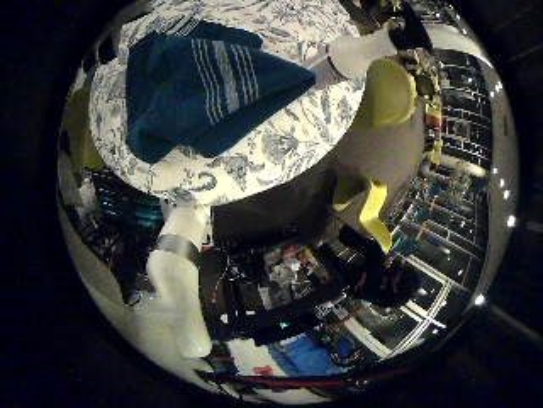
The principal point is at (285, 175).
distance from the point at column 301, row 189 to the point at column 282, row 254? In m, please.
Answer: approx. 0.67 meters
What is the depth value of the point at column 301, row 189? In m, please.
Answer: approx. 1.34 meters
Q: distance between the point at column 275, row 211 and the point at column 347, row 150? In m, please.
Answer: approx. 1.09 meters
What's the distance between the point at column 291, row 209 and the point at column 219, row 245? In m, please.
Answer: approx. 0.83 meters
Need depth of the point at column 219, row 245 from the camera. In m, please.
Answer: approx. 1.06 meters
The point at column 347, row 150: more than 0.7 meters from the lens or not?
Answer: yes
